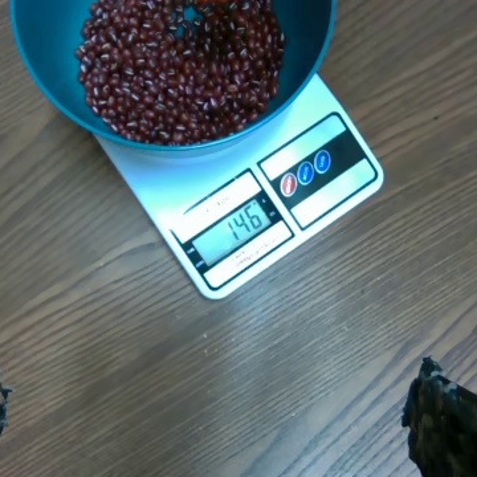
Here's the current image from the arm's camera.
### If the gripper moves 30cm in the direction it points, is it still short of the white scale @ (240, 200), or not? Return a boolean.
False

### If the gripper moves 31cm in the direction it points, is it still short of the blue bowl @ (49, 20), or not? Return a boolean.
False

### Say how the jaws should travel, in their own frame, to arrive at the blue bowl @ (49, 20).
Move the gripper 9.1cm left, 7.7cm up and 20.5cm forward.

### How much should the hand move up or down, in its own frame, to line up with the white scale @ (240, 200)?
It's 3.2cm down.

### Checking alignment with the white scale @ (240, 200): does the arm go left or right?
I'm going with right.

